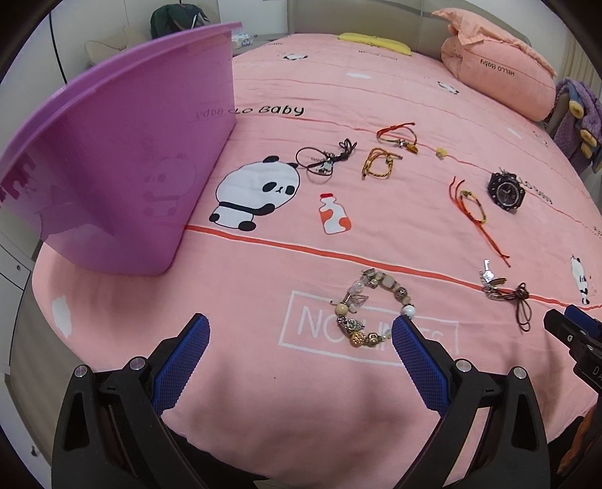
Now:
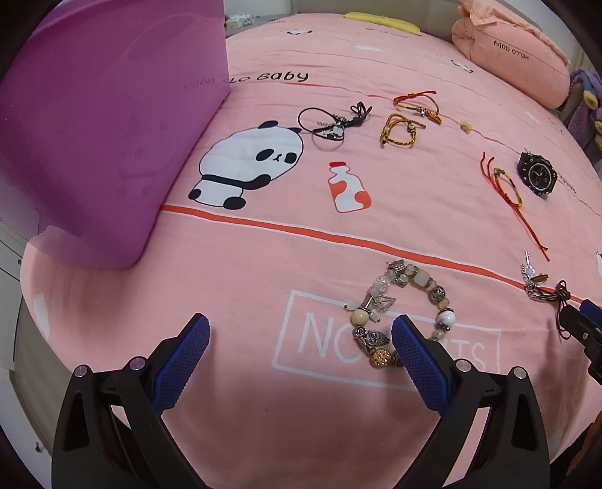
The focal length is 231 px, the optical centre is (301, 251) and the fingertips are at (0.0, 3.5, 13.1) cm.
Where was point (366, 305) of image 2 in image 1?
[345, 300]
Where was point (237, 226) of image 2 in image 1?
[250, 243]
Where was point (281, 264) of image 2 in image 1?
[284, 272]
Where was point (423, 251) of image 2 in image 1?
[391, 261]
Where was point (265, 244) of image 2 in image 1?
[272, 257]
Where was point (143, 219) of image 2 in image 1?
[170, 235]
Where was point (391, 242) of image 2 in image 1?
[366, 256]
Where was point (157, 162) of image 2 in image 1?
[179, 187]
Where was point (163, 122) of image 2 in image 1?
[180, 150]
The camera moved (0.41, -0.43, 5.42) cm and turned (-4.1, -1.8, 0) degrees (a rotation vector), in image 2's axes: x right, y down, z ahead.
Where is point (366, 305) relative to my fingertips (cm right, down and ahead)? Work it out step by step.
In image 1: (345, 300)
Lens distortion: small
Without the rotation = (345, 300) rotated by (4.1, 1.8, 0) degrees = (352, 283)
Disparity in y = 283 - 305 = -22 px
Pixels from centre = 283 - 251 = 32 px
Depth = (focal length · move down - pixels from centre · move ahead) / disparity = (231 · (-0.43) - 32 · 5.42) / (-22) = (-99.33 - 173.44) / (-22) = -272.77 / (-22) = 12.4 cm
Right of the camera ≈ 3.6 cm
Down from the camera ≈ 3.0 cm
From the fingertips = (right, down, depth) - fingertips = (3.6, 3.0, 12.4) - (0.0, 3.5, 13.1) = (3.6, -0.5, -0.7) cm
Between the fingers? maybe
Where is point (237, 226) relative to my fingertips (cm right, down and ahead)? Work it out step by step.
In image 1: (250, 243)
Lens distortion: small
Without the rotation = (250, 243) rotated by (4.1, 1.8, 0) degrees = (257, 226)
Disparity in x = 257 - 237 = 20 px
Pixels from centre = 257 - 301 = -44 px
Depth = (focal length · move right - pixels from centre · move ahead) / disparity = (231 · 0.41 - (-44) · 5.42) / 20 = (94.71 - (-238.48)) / 20 = 333.19 / 20 = 16.7 cm
Right of the camera = (x - centre x) · depth / focal length = (237 - 301) · 16.7 / 231 = -4.6 cm
Down from the camera = (y - centre y) · depth / focal length = (226 - 251) · 16.7 / 231 = -1.8 cm
From the fingertips = (right, down, depth) - fingertips = (-4.6, -1.8, 16.7) - (0.0, 3.5, 13.1) = (-4.6, -5.3, 3.6) cm
Between the fingers? no
